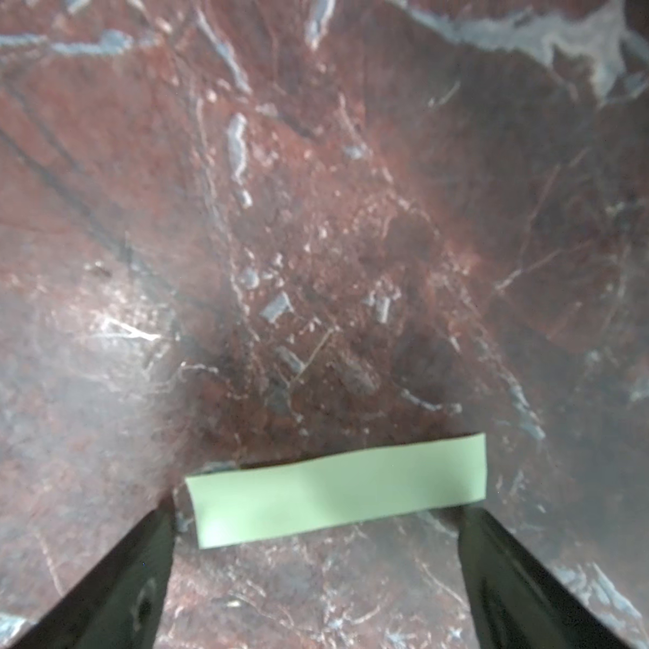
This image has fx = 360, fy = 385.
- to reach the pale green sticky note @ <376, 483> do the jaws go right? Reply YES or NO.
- YES
